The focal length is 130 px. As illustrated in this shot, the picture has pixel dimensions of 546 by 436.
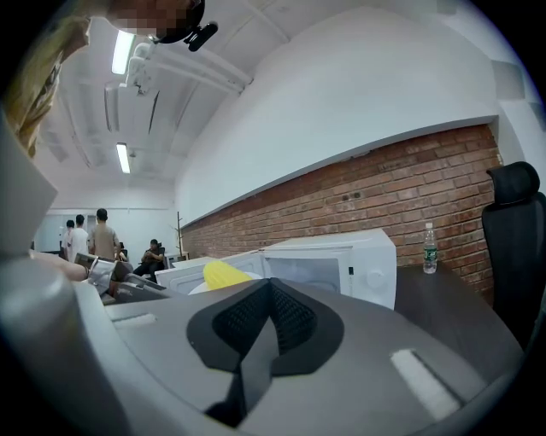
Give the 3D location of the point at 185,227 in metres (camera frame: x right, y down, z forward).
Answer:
(-2.252, 0.250, 2.975)

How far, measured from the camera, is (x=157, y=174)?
300.9 centimetres

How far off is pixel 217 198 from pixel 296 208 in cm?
102.1

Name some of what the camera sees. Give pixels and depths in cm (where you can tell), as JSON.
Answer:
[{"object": "microwave", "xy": [341, 255], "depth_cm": 30.1}, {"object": "bottle", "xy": [430, 248]}, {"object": "corn", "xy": [224, 274]}]

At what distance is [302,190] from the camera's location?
893 millimetres

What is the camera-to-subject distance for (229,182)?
129.5 cm

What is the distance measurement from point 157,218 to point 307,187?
4156 mm

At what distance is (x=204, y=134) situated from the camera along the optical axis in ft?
6.074

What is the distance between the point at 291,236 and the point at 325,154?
0.609 meters

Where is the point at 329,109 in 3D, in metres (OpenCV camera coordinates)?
(0.339, -0.654, 0.601)

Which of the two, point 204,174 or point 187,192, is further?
point 187,192

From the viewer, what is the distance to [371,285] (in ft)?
0.721

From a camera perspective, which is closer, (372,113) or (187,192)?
(372,113)

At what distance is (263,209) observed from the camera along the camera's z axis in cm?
115.0

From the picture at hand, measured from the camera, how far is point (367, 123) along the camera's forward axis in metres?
0.481

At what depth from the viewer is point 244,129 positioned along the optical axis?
1118 millimetres

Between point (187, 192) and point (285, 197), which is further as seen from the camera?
point (187, 192)

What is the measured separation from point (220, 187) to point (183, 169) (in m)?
2.286
